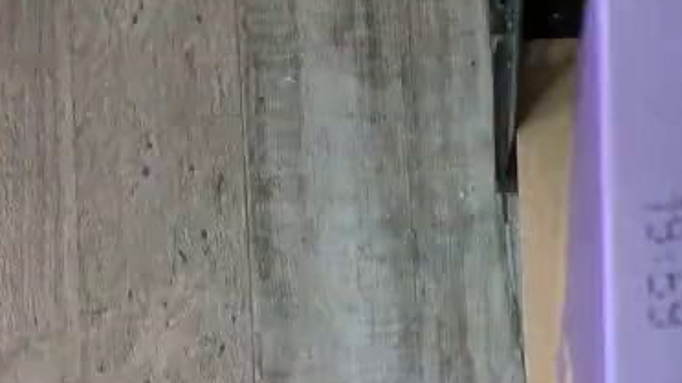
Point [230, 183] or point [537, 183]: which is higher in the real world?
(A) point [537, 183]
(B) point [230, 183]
A
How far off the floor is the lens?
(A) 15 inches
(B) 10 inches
A
